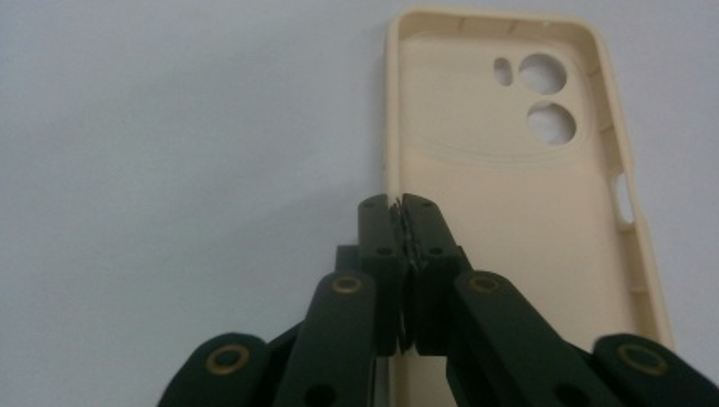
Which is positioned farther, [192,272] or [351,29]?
[351,29]

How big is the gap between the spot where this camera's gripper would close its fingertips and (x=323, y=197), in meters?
0.03

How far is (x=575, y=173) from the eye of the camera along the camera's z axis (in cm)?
11.0

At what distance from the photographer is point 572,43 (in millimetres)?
128

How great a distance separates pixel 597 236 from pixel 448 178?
4.4 centimetres

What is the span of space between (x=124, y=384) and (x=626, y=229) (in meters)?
0.15

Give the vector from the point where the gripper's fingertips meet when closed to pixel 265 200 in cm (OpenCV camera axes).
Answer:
(-4.1, -0.8, 0.9)

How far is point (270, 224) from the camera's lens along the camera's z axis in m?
0.12

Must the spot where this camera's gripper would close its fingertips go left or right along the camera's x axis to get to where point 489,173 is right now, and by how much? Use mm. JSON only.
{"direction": "right", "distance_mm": 28}

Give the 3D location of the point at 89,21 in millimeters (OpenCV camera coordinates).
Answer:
(-102, -69, 137)

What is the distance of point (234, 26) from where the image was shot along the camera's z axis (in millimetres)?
143

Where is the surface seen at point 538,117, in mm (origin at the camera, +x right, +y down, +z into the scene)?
(59, -28, 120)

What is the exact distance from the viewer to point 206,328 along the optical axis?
108mm

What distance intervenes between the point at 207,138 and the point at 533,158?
107mm

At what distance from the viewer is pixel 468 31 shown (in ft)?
0.42

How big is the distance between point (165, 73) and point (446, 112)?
0.10m

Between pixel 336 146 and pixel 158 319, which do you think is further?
pixel 336 146

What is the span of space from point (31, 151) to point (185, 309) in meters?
0.07

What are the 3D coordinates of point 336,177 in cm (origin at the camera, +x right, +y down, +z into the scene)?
(-0.8, -0.9, 12.7)

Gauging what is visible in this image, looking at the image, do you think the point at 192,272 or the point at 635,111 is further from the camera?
the point at 635,111

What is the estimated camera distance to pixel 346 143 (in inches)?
5.18

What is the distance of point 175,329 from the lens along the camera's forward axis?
10.7 cm

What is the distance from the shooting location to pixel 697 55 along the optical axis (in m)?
0.16

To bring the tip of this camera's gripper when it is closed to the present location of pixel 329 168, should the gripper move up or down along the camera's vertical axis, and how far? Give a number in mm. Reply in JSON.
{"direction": "up", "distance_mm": 20}
